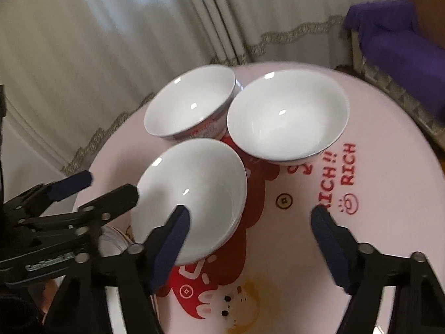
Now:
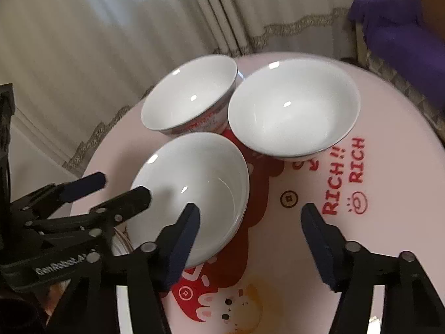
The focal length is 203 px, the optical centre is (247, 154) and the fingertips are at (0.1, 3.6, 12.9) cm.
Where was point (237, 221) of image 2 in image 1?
[234, 222]
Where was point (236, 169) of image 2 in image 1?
[234, 173]
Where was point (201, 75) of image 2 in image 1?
[201, 84]
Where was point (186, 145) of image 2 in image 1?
[187, 150]
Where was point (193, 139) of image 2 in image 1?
[193, 145]
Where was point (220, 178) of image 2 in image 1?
[219, 182]
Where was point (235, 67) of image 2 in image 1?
[234, 77]
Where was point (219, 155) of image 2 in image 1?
[218, 160]
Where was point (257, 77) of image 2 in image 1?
[254, 87]
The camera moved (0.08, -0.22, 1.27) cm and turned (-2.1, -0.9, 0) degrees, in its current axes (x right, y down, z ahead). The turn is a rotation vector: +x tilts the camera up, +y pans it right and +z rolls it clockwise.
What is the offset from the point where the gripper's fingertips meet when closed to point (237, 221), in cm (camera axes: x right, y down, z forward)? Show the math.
Match in image 1: (234, 222)
Lens distortion: small
Without the rotation = (234, 222) rotated by (2.1, 0.9, 0) degrees = (237, 214)
Parallax in y = 214 - 221 = -7 px, too small to triangulate
Estimated depth: about 12.5 cm
Right of the camera: about -0.7 cm
Down from the camera: about 4.3 cm
From the fingertips = (right, down, depth) - fingertips = (-0.7, 4.3, 12.5) - (0.1, 3.6, 12.9) = (-0.8, 0.7, -0.4) cm
Is that point where the fingertips would close? yes
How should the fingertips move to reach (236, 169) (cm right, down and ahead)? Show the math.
Match in image 1: (234, 173)
Lens distortion: small
Without the rotation = (234, 173) rotated by (2.1, 0.9, 0) degrees = (237, 166)
Parallax in y = 166 - 169 = -3 px, too small to triangulate
Estimated depth: about 14.9 cm
Right of the camera = (x - centre x) * depth / focal length = (236 - 247) * 14.9 / 203 = -0.8 cm
Down from the camera = (y - centre y) * depth / focal length = (169 - 154) * 14.9 / 203 = 1.1 cm
From the fingertips = (right, down, depth) - fingertips = (-0.8, 1.1, 14.9) - (0.1, 3.6, 12.9) = (-0.9, -2.5, 2.0) cm
Is that point where the fingertips would close? no
